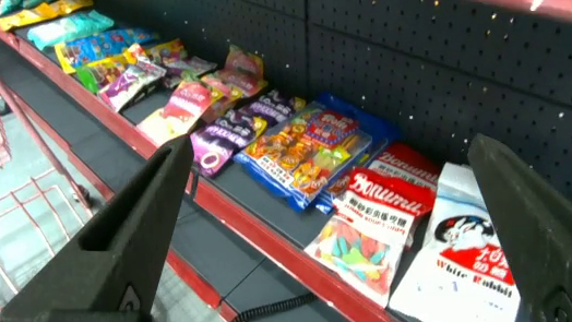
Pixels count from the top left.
the depth at pixel x=479, y=267? No need to be exact. Don't use digits.

forty-three centimetres

Tell me the distance from the viewpoint to pixel x=484, y=310. No need to be exact. Don't use digits.

forty-one centimetres

Which of pixel x=21, y=166 and pixel x=149, y=282 is the camera farther from?

pixel x=21, y=166

